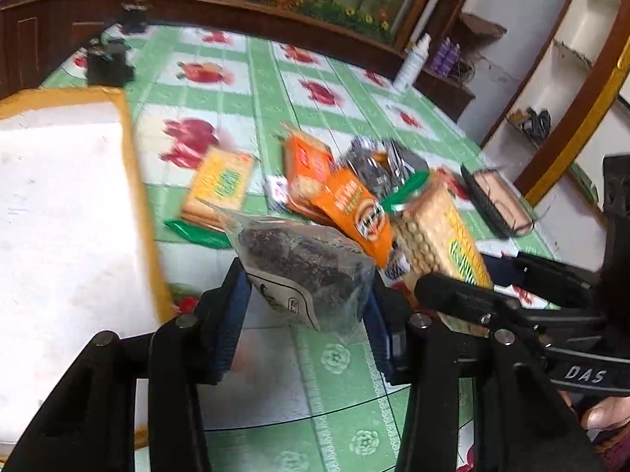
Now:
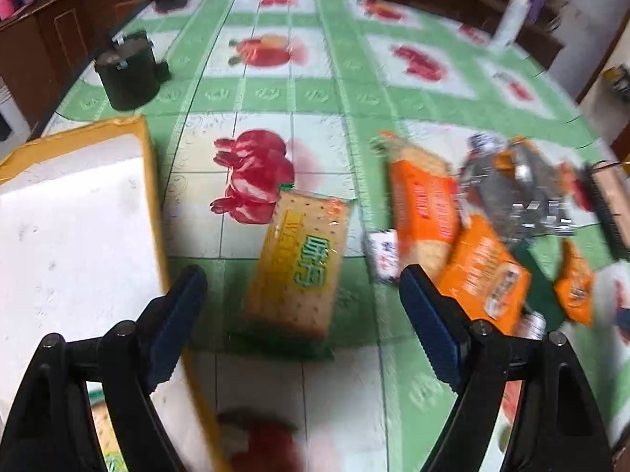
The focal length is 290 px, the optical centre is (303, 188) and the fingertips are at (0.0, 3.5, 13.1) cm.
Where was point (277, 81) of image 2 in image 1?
[210, 92]
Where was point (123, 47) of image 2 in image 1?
[107, 47]
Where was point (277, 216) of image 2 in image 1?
[205, 160]
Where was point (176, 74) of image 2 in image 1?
[137, 77]
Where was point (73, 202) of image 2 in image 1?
[55, 144]
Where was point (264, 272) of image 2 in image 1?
[194, 186]
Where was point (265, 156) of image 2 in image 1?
[199, 133]
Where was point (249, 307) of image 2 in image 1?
[184, 203]
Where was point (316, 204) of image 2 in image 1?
[232, 155]
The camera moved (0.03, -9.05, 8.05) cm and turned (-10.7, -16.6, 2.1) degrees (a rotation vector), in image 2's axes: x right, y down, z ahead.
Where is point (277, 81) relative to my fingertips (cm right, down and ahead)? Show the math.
In image 1: (210, 92)
Lens distortion: too large to triangulate
Depth: about 28.4 cm
Right of the camera: about -2.7 cm
Down from the camera: about -11.1 cm
Offset = (right, down, depth) - fingertips = (-2.7, -11.1, 28.4) - (0.0, 3.5, 13.1) = (-2.7, -14.6, 15.3) cm
Between the fingers? no
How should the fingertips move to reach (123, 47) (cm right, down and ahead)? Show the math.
In image 1: (107, 47)
Lens distortion: too large to triangulate
Depth: about 21.4 cm
Right of the camera: about -17.2 cm
Down from the camera: about -13.5 cm
Offset = (right, down, depth) - fingertips = (-17.2, -13.5, 21.4) - (0.0, 3.5, 13.1) = (-17.2, -17.0, 8.3) cm
Between the fingers? no
